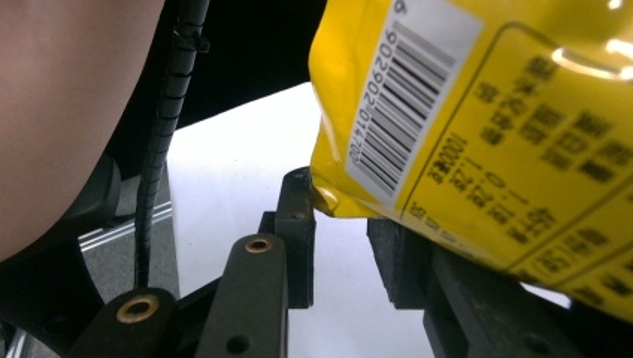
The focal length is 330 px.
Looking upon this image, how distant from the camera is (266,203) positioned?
0.916ft

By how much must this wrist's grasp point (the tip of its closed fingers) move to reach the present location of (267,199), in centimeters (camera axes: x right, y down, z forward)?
(-5.0, 0.8, 17.0)

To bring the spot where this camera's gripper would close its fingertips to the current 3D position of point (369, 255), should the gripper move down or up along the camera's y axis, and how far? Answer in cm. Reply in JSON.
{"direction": "down", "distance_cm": 4.6}

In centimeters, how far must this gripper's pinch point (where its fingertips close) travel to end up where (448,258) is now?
4.7

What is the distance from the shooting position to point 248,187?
29.5 centimetres

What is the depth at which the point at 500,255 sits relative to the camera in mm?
60

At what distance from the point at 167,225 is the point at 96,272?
0.851 feet

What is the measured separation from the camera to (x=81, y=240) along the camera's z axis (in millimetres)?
1160

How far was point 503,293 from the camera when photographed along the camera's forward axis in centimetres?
6.1

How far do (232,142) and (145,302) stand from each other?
290 mm

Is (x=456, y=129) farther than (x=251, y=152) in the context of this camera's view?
No

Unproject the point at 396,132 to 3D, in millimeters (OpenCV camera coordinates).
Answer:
(16, -10, 64)

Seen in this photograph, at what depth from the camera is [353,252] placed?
23.4 centimetres

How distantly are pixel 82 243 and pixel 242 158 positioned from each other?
45.45 inches

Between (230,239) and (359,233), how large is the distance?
0.337ft

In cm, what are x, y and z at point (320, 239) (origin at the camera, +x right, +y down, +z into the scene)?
(0.4, 4.5, 24.8)

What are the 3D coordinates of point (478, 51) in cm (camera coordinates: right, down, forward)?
(2.4, -1.9, 4.7)

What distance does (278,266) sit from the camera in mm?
67

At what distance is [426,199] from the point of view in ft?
0.216

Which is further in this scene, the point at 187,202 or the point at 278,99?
the point at 278,99

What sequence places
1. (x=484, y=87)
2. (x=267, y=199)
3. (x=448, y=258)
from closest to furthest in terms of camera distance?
(x=484, y=87), (x=448, y=258), (x=267, y=199)

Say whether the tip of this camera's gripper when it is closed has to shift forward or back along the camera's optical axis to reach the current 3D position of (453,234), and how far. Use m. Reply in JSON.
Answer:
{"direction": "back", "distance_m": 0.046}

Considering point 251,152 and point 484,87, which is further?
point 251,152

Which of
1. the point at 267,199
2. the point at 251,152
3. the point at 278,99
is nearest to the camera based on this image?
the point at 267,199

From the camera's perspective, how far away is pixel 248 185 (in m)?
0.296

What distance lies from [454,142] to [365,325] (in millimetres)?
173

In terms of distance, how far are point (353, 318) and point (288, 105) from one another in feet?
0.801
